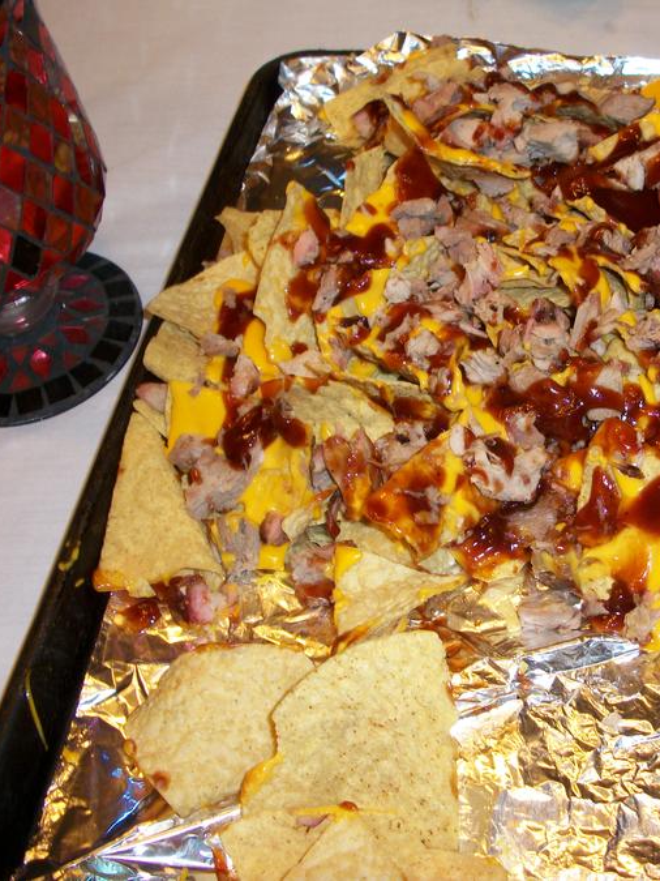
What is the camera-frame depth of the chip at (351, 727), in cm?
40.2
